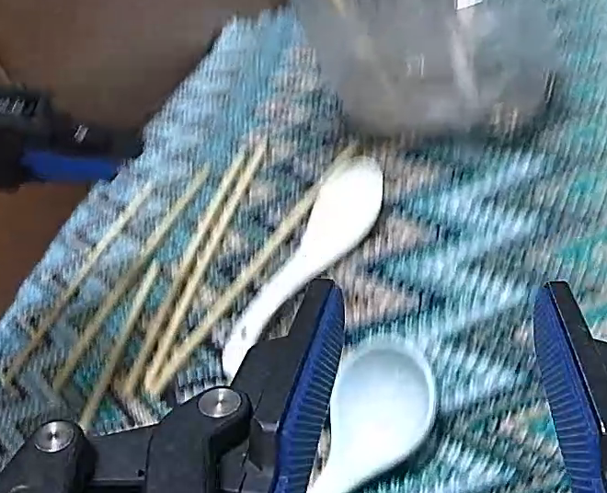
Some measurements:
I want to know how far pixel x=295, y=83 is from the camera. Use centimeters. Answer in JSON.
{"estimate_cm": 44.9}

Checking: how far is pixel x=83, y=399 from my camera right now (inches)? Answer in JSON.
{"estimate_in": 12.5}

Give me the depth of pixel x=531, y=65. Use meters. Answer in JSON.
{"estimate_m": 0.279}

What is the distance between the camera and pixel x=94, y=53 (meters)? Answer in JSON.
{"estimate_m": 0.564}

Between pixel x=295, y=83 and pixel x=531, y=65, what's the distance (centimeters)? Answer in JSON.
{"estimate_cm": 21.8}

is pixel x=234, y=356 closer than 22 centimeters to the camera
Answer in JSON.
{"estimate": false}

